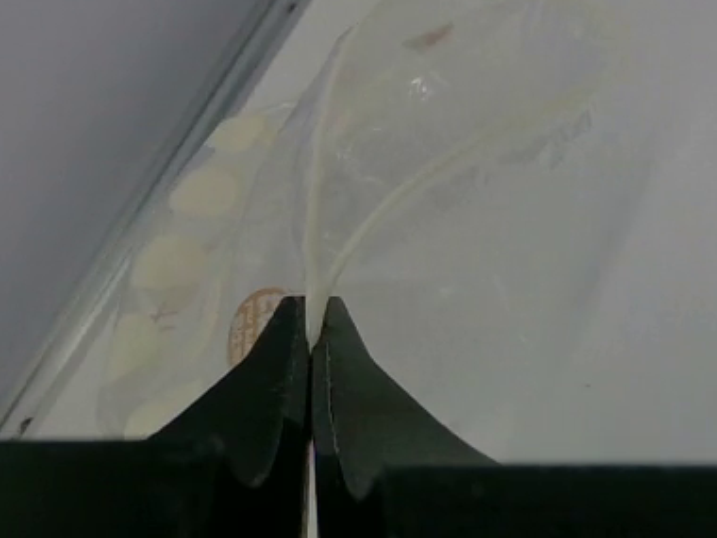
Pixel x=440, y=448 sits 8.1 centimeters from the camera.
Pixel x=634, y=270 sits 37.3 centimeters from the camera.
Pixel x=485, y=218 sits 40.7 centimeters from the camera.
